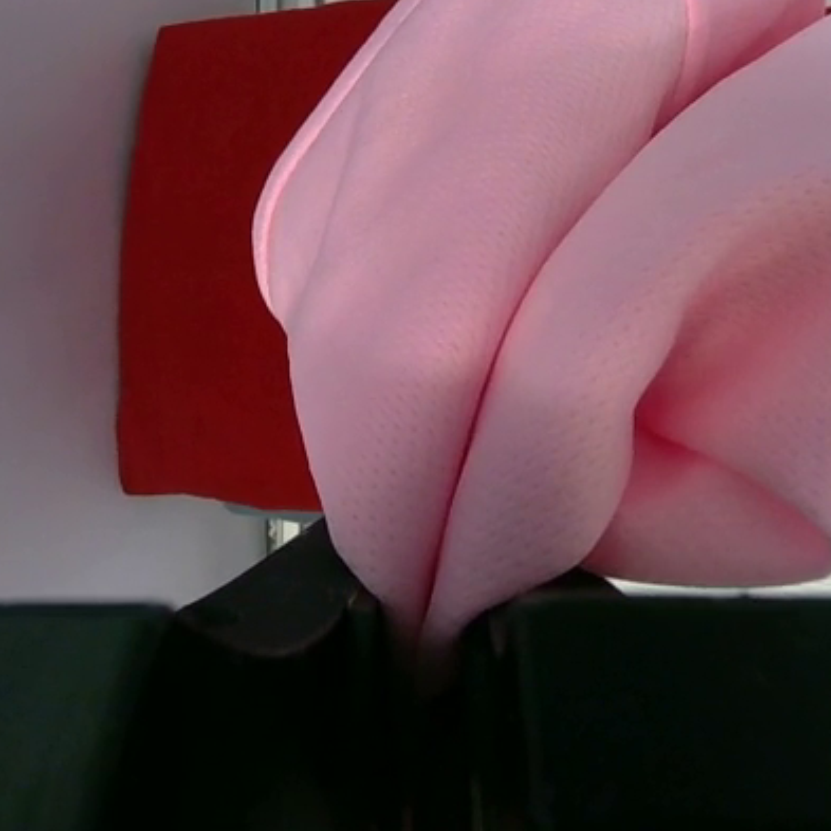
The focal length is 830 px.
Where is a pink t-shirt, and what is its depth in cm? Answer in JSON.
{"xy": [656, 265], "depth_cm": 8.6}
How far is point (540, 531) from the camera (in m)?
0.084
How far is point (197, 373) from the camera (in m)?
0.340
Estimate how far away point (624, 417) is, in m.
0.085
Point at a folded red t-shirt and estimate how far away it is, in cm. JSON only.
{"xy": [214, 265], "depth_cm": 33.3}
